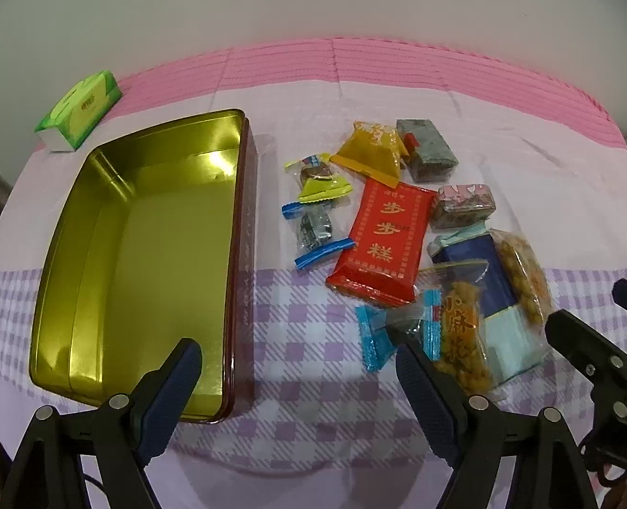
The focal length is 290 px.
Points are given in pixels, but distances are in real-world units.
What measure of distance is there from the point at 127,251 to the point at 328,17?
41.9 cm

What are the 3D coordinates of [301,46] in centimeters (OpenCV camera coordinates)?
(-1.3, -31.1, 35.0)

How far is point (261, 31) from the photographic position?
13.74 inches

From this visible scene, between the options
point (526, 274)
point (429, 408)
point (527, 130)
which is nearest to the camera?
point (429, 408)

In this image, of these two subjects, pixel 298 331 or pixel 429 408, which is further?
pixel 298 331

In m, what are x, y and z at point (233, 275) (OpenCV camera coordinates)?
(-0.043, 0.011, 0.151)

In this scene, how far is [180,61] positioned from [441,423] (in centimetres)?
55.1

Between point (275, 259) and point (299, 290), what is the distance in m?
0.030

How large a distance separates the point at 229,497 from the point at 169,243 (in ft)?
0.648

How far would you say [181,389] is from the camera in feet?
0.274

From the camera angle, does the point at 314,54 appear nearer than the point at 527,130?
No

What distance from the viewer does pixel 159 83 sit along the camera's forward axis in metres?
0.345

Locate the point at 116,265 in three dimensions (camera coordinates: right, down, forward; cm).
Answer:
(-17.1, 0.8, 20.9)

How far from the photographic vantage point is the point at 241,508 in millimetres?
129

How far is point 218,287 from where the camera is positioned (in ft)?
0.649

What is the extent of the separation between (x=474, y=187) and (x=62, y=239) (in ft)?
1.128

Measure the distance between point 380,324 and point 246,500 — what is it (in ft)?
0.478

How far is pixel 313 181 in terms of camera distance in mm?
211

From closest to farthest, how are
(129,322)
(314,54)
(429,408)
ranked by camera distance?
(429,408) → (129,322) → (314,54)

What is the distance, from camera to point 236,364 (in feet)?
0.434

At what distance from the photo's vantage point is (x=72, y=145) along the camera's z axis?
0.940ft

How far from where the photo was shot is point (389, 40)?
35.2 cm

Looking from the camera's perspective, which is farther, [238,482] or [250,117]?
[250,117]
